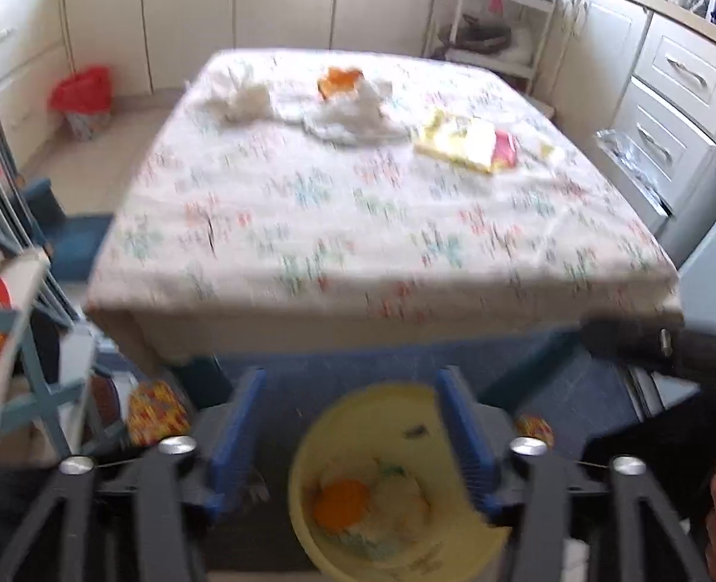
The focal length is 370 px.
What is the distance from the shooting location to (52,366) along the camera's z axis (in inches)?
13.77

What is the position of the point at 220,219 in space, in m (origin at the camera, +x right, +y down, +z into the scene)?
(-0.091, -0.047, 0.227)

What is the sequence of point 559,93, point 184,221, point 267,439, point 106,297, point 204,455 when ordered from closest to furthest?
point 204,455
point 106,297
point 184,221
point 267,439
point 559,93

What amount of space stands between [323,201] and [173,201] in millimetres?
111

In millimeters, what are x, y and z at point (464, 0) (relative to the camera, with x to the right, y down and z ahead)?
(370, -976, 907)

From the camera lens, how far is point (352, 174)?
281mm

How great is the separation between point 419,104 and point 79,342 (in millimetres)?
560

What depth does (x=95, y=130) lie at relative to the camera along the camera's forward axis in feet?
3.421

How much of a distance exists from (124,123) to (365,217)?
1.424 m

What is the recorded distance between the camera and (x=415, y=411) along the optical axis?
387 mm

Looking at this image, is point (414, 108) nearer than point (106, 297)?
No

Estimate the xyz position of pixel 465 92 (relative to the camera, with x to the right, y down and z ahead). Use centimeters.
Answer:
(15.8, -28.6, 45.9)

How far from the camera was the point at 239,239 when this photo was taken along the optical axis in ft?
0.713

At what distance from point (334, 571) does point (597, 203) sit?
16.52 inches

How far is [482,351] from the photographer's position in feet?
2.276

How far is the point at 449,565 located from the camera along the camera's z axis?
0.287 metres

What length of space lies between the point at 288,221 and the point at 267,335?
76 mm

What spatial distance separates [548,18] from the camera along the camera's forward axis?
0.876 meters

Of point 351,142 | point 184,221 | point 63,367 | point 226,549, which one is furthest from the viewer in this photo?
point 226,549

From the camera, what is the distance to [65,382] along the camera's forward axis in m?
0.362

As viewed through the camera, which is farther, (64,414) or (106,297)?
(64,414)

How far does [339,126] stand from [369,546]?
511 millimetres
